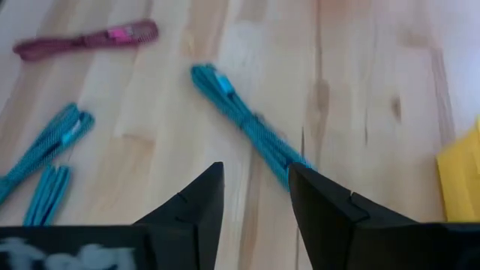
Question: How far forward must the end effector still travel before its fingertips draw level with the yellow basket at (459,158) in millimeters?
Answer: 65mm

Question: Which side of the fingers is the yellow basket on, and how far over in millimeters?
Answer: 152mm to the right

